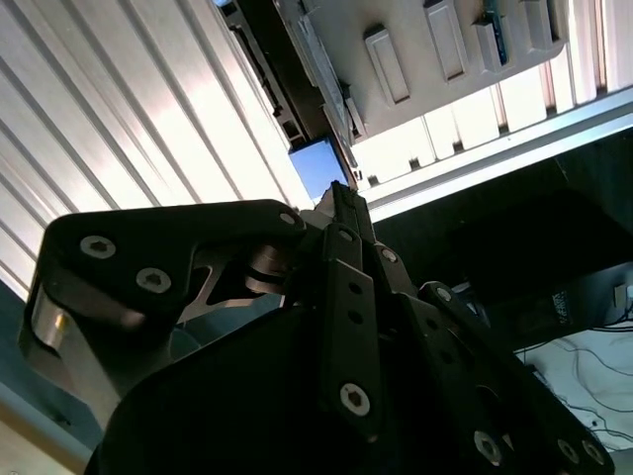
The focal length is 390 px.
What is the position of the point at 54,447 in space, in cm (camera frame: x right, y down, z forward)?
(-44.0, 35.9, 65.5)

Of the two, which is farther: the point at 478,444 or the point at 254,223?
the point at 254,223

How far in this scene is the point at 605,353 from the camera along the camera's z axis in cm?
146.1

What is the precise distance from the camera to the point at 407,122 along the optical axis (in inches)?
13.11

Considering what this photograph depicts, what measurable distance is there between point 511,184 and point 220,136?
1.125m

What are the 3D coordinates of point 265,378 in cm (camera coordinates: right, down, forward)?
(-0.9, 2.6, 7.0)

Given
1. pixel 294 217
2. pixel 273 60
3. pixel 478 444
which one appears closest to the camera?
pixel 478 444

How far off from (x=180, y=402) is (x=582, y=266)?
1.122 meters

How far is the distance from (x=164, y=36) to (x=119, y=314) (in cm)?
29.7

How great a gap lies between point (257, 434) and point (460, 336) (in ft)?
0.194

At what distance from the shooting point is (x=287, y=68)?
168 mm

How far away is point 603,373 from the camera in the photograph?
1.514m

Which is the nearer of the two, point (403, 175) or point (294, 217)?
point (294, 217)

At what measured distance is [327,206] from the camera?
0.482 feet

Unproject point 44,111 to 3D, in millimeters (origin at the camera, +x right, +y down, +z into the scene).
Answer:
(-233, -107, 333)

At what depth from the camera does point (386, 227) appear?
1.317 metres

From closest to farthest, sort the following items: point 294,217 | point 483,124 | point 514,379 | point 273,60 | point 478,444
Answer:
point 478,444, point 514,379, point 294,217, point 273,60, point 483,124

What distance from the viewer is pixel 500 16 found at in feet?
0.871

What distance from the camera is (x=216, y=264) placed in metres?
0.099

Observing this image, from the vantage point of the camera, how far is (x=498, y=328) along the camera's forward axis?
1.071m

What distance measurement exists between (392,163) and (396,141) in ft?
0.069

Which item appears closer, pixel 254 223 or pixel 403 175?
pixel 254 223

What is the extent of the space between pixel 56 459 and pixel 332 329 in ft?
2.643
